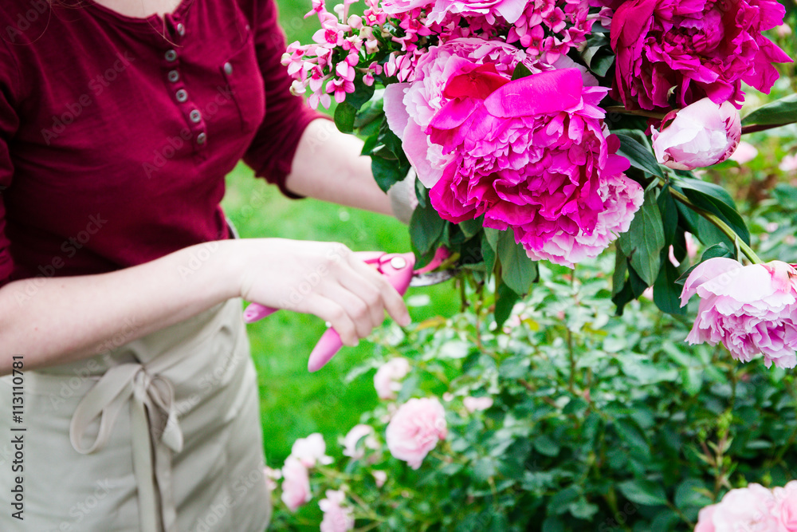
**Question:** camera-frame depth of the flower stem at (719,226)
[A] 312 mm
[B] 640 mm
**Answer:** B

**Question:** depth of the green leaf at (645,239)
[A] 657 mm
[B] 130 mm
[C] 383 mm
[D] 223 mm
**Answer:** A

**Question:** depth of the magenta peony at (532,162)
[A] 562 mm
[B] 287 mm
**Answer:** A

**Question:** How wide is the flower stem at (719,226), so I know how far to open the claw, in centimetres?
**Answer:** 0.6 cm

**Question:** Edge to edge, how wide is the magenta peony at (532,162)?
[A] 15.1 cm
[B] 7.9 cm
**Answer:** A

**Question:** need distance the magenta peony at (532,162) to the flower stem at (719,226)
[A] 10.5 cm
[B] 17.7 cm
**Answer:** B

